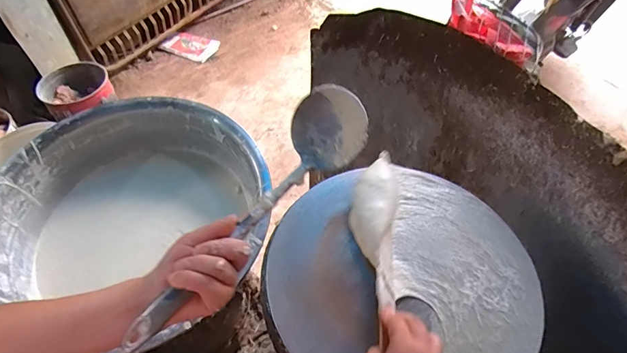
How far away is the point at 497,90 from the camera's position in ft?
2.32

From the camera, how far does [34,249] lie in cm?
81.4

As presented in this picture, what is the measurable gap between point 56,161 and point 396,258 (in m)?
0.79

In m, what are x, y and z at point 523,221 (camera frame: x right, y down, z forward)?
(0.422, 0.090, 0.785)

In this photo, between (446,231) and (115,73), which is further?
(115,73)

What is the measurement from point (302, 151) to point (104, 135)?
671 millimetres

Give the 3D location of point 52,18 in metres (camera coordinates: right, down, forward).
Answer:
(-1.280, -0.778, 1.862)

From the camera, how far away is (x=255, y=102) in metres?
2.11

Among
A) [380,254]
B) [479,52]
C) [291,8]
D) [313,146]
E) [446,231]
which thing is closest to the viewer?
[313,146]

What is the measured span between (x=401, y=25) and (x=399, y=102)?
18.3 cm

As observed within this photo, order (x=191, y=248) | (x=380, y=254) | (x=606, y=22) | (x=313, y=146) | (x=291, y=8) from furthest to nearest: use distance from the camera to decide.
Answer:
(x=291, y=8), (x=606, y=22), (x=380, y=254), (x=313, y=146), (x=191, y=248)

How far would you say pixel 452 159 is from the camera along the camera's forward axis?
2.949 feet

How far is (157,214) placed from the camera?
921 millimetres

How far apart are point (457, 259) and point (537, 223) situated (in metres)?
0.30

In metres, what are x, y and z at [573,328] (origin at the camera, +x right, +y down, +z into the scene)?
(0.524, 0.306, 0.788)

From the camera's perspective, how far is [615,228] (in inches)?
23.09

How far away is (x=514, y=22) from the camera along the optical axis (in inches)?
50.77

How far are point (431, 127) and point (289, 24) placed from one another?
1.94 m

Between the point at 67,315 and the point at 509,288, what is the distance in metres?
0.53

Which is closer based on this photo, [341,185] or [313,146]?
[313,146]

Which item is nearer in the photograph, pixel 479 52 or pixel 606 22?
pixel 479 52

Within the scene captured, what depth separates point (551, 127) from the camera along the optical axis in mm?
635

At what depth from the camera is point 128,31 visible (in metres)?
2.19
